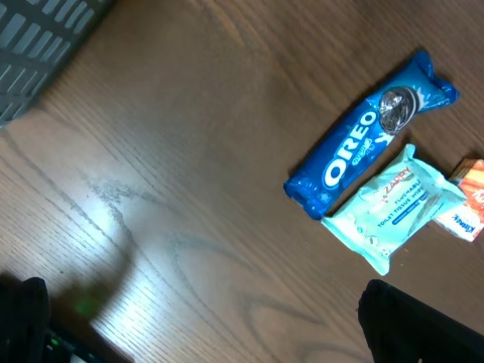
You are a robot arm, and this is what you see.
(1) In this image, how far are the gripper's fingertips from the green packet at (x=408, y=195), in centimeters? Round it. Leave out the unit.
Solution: 31
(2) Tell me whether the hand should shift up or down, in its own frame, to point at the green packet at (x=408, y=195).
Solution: down
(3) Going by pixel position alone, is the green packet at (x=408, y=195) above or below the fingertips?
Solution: above
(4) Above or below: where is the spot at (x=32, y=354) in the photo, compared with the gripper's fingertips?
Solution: below
